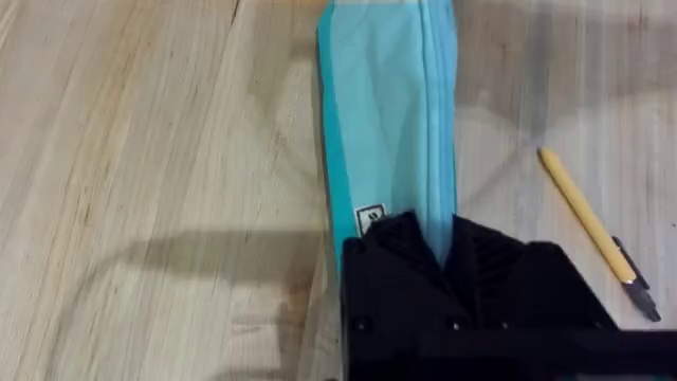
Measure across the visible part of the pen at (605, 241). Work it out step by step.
Actual size ≈ 14.5 cm
Endpoints: (545, 148), (657, 320)
Size in the image = √((657 − 545)² + (320 − 148)²) = 205 px
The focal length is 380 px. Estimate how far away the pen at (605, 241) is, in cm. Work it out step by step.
Distance from the camera = focal length × actual size / size in the image = 380 × 14.5 / 205 = 26.9 cm
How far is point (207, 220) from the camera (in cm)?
25.0
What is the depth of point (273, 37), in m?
0.282
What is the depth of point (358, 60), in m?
0.223
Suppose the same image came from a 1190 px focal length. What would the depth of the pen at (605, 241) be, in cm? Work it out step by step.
Distance from the camera = focal length × actual size / size in the image = 1190 × 14.5 / 205 = 84.2 cm
